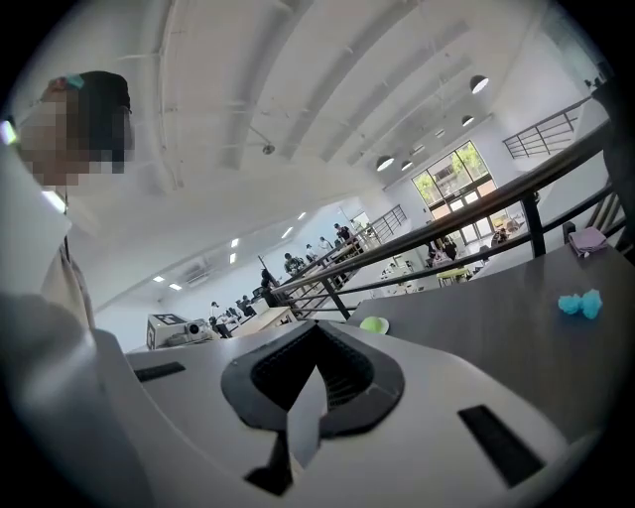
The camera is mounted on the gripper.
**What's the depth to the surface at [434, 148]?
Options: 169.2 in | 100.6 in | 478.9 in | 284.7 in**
169.2 in

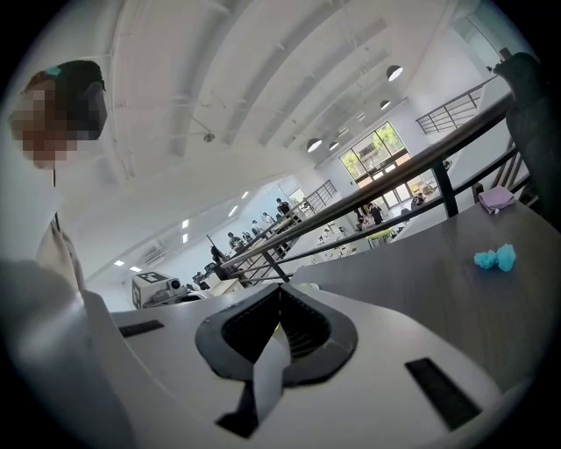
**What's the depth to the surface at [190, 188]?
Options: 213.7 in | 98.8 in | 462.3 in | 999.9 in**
98.8 in

